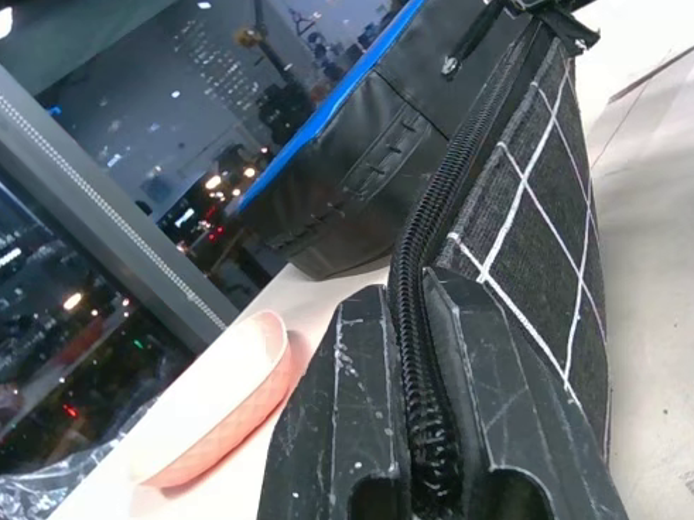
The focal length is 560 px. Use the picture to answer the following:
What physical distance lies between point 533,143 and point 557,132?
0.082 feet

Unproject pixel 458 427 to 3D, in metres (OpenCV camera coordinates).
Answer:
(0.013, 0.019, 0.063)

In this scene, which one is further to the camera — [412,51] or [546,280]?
[412,51]

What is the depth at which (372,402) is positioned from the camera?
6.3 cm

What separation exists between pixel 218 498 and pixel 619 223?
0.917 ft

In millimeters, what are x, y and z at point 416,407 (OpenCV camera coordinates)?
(8, 18, 67)

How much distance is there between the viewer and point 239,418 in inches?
14.71

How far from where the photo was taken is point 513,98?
0.564ft

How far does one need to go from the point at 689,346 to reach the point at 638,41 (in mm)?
336

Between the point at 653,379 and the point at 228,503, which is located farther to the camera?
the point at 228,503

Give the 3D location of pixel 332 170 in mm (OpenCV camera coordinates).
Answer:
(-10, -67, 422)

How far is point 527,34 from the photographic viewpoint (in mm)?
198

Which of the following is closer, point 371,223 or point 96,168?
point 371,223

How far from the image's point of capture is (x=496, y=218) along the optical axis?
13.3 cm

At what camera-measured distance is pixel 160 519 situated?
0.380 m

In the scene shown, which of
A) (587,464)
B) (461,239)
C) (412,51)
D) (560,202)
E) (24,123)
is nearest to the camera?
(587,464)

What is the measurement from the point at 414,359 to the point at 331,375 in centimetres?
1.2

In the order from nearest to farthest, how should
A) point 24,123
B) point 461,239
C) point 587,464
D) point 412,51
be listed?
point 587,464, point 461,239, point 412,51, point 24,123

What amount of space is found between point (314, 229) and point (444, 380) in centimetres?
42.9

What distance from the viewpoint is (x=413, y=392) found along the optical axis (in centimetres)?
6.8

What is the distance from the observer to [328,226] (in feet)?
1.561

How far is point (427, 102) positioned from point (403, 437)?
41.1cm

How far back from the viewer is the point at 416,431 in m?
0.065
